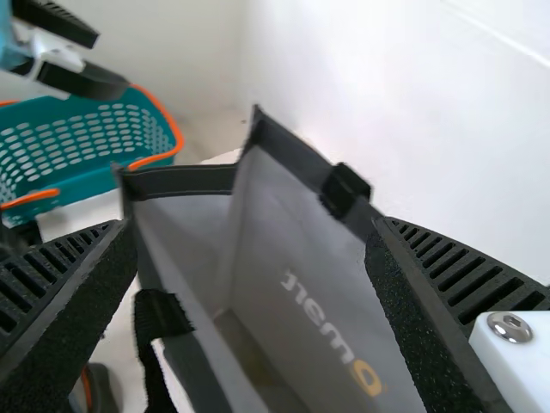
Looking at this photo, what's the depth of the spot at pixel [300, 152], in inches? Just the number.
9.4
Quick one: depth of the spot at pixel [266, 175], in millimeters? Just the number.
277
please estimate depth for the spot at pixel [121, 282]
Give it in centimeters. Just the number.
10.4
